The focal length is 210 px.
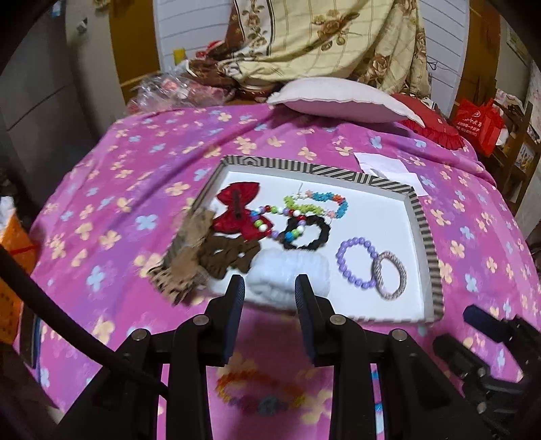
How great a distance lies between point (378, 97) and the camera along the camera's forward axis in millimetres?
397

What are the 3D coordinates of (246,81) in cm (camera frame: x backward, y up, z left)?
(-66.4, 57.1, 9.6)

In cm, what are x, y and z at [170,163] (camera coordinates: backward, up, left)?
(-34.9, 12.0, 18.9)

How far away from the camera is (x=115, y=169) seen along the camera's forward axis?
39.7 centimetres

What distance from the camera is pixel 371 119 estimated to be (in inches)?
18.12

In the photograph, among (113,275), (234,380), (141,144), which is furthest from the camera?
(141,144)

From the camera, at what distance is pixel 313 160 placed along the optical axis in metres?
0.39

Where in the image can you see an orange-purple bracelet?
(260,393)

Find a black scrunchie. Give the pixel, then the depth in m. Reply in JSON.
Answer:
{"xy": [311, 234], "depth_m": 0.275}

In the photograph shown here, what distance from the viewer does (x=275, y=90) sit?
708 mm

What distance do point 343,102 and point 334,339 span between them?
1.604 ft

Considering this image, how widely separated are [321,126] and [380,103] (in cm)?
17.3

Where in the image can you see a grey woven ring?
(389, 274)

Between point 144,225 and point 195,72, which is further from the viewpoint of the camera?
point 195,72

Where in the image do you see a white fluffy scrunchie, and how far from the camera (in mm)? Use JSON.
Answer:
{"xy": [287, 274], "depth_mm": 195}

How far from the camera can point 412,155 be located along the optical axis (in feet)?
1.42

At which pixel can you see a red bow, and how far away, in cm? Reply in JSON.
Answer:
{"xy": [237, 206], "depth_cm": 28.2}

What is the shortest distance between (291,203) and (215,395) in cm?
26.7

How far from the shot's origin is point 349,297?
21.8 centimetres

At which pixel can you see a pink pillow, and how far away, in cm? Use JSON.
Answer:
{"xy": [338, 98], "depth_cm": 39.7}

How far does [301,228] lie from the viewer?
25.9cm

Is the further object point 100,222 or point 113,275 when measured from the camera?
point 100,222

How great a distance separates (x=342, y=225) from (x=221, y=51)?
36.16 inches
